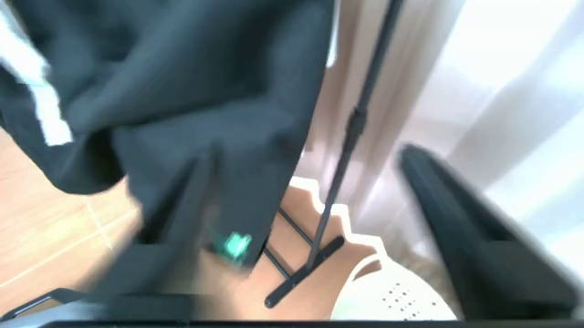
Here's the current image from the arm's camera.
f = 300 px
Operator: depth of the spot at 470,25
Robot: About 546 mm from the camera.
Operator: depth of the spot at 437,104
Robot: About 692 mm from the camera.
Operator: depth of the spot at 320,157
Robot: About 1216 mm from the camera.
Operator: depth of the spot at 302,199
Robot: About 1320 mm from the camera.
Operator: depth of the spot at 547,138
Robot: About 562 mm from the camera.
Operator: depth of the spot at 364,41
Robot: About 741 mm from the camera.
